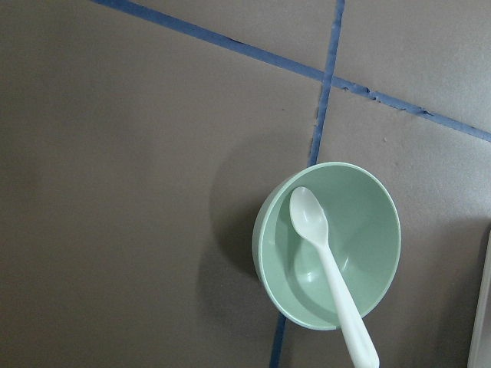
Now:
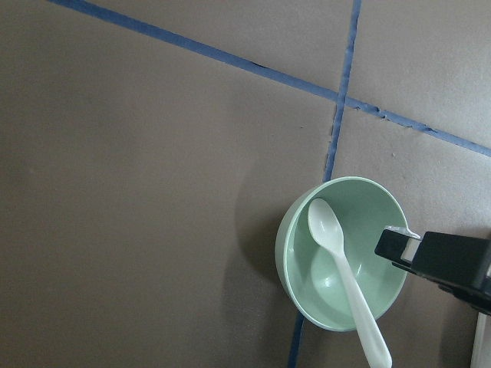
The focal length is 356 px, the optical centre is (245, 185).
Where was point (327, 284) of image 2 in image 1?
[310, 279]
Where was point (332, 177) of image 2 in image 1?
[316, 163]
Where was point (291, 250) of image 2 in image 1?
[272, 242]
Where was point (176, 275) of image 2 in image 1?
[145, 270]
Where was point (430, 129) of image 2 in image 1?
[426, 113]
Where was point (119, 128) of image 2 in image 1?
[77, 109]
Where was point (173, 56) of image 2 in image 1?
[138, 30]
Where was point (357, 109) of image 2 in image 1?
[345, 90]
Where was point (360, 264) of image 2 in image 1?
[346, 258]
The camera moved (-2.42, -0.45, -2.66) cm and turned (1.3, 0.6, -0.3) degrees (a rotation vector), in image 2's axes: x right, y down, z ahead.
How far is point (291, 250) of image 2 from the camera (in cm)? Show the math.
Match in image 1: (272, 242)
Lens distortion: small
With the camera's turn undone = (272, 242) rotated by (-1.3, -0.6, 0.3) degrees = (268, 250)
Shift in x = 268 − 291 = -23 px
Pixels from centre = 268 − 245 = 23 px
Depth = (focal length × move right − pixels from centre × move ahead) ÷ shift = (356 × (-2.42) − 23 × (-2.66)) ÷ (-23) = (-861.52 − (-61.18)) ÷ (-23) = -800.34 ÷ (-23) = 34.8 cm
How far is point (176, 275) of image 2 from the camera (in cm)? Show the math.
Match in image 1: (145, 270)
Lens distortion: small
With the camera's turn undone = (145, 270) rotated by (-1.3, -0.6, 0.3) degrees = (140, 278)
Shift in x = 140 − 176 = -36 px
Pixels from centre = 140 − 245 = -105 px
Depth = (focal length × move right − pixels from centre × move ahead) ÷ shift = (356 × (-2.42) − (-105) × (-2.66)) ÷ (-36) = (-861.52 − 279.3) ÷ (-36) = -1140.82 ÷ (-36) = 31.7 cm
